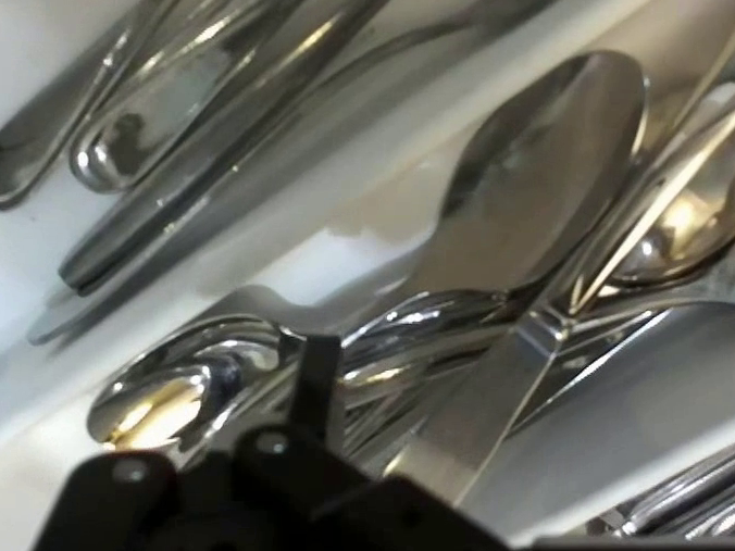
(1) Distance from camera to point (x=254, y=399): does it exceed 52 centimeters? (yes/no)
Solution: No.
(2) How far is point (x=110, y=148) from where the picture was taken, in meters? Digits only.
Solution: 0.207
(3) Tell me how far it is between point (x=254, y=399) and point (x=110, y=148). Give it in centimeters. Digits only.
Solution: 7.5
